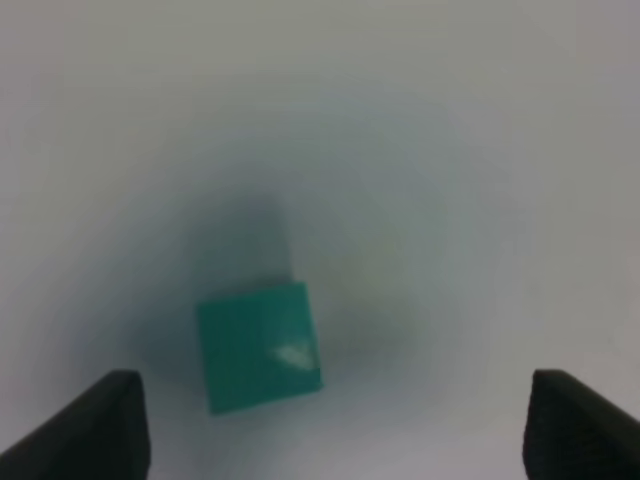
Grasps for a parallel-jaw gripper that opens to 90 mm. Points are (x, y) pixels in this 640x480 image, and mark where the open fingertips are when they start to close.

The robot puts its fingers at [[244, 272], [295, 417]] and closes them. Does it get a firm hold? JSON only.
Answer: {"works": true}

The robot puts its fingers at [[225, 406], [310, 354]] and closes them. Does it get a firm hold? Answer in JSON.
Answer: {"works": false, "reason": "too_narrow"}

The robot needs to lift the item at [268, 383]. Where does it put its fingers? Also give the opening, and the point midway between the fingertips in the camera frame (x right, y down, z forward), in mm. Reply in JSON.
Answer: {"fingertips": [[175, 364], [336, 329]], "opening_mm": 64, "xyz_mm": [-27, 41, 240]}

